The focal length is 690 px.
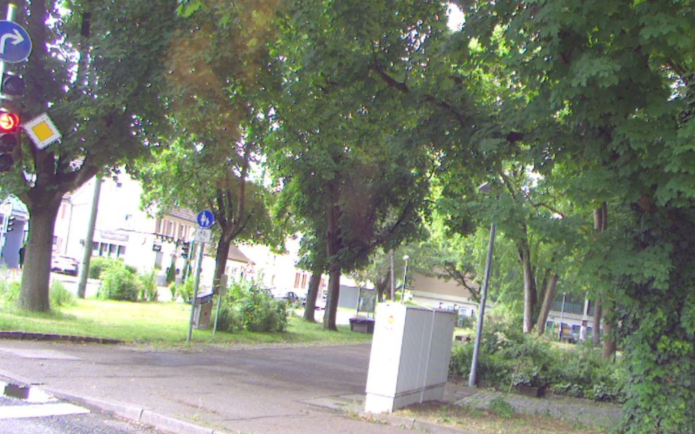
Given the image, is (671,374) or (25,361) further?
(25,361)

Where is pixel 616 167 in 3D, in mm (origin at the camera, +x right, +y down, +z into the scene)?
(2925, -531, 7241)

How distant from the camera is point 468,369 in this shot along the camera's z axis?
46.9 ft

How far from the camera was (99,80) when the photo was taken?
574 inches

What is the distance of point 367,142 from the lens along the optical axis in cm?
1412

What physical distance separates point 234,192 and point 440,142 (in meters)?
23.4

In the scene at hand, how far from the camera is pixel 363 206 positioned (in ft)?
89.1

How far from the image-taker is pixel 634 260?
24.6ft

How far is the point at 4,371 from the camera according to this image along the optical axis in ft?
28.5

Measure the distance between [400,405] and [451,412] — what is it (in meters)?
0.70

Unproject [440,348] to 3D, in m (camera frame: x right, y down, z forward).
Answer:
(1.35, 1.82, 9.68)

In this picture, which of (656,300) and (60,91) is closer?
(656,300)

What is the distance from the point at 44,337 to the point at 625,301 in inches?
386

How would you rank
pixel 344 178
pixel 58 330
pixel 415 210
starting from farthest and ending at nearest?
1. pixel 415 210
2. pixel 344 178
3. pixel 58 330

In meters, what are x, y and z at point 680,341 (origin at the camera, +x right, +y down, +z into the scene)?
(4.09, 1.45, 7.90)

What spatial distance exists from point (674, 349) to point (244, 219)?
26.6 metres

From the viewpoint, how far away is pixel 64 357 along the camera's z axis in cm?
1068

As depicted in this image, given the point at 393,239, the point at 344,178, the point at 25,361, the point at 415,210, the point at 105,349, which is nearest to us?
the point at 25,361

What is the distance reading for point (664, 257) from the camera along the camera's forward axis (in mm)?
7460

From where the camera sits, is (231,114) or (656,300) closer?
(656,300)

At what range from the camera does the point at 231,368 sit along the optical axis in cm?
1220

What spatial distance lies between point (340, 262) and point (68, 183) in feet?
39.9

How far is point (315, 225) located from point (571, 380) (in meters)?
19.6
